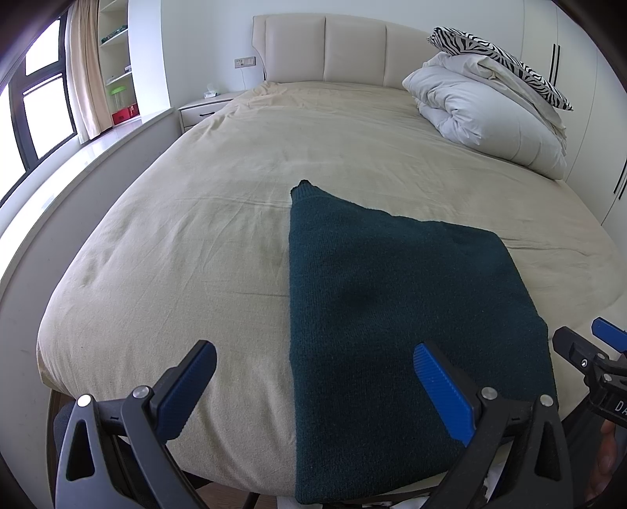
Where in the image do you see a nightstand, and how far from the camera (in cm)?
(204, 108), 129.1 cm

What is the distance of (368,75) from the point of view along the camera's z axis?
1.25m

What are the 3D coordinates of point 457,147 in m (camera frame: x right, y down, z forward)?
(0.402, -0.347, 0.512)

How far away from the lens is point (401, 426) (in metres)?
0.11

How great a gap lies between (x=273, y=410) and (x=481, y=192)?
49.7 cm

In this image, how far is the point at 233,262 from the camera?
0.735 feet

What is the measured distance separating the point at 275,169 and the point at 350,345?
30.8 centimetres

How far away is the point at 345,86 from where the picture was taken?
1.21m

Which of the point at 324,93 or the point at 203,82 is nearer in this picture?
the point at 324,93

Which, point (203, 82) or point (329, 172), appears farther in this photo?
point (203, 82)

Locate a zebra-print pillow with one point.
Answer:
[506, 59]

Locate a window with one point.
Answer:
[35, 114]

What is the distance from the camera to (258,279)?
214 millimetres

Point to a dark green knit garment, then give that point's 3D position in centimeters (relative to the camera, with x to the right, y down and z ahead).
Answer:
(396, 313), at (5.7, 2.8, 15.5)

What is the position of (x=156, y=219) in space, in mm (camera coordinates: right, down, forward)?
(-213, -72, 271)

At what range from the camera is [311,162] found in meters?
0.38

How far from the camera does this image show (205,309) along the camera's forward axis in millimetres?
191

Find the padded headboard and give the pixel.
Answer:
(329,51)

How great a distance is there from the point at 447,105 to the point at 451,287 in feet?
2.34

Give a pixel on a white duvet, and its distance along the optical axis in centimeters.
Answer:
(490, 114), 42.7 centimeters

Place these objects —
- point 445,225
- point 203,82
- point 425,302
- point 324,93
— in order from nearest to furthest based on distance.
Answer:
point 425,302, point 445,225, point 324,93, point 203,82

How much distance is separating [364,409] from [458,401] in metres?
0.07

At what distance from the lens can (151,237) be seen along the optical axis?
0.25 m
